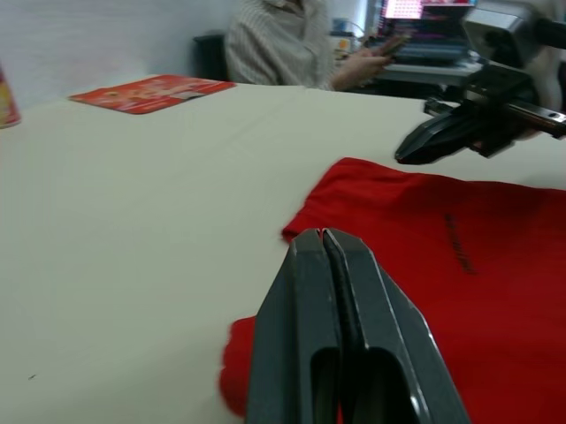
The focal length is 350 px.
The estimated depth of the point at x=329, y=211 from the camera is 0.283 m.
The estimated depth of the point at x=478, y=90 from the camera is 0.262 m.
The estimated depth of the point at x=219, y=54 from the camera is 0.905 m.
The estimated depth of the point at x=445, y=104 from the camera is 0.302 m.
